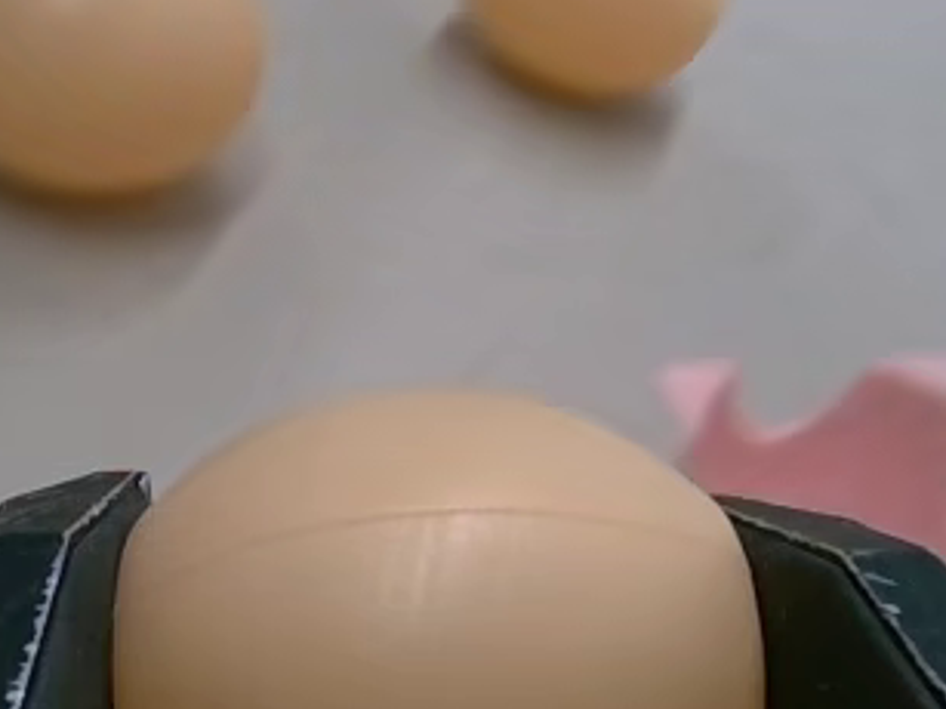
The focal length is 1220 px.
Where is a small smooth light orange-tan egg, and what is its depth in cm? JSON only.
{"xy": [436, 645], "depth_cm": 7.5}
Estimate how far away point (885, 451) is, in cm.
15.6
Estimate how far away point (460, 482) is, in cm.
8.0
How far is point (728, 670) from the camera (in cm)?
8.1
